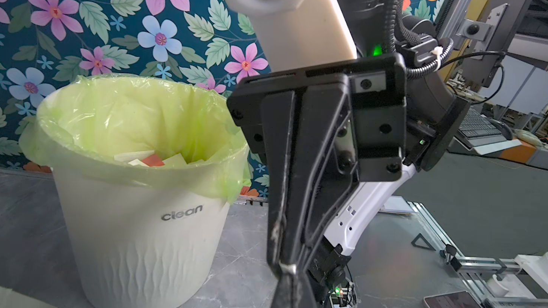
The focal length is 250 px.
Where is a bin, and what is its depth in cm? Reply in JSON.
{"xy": [146, 217], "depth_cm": 29.7}
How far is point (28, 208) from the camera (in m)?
0.519
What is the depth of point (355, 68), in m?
0.138
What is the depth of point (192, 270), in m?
0.409
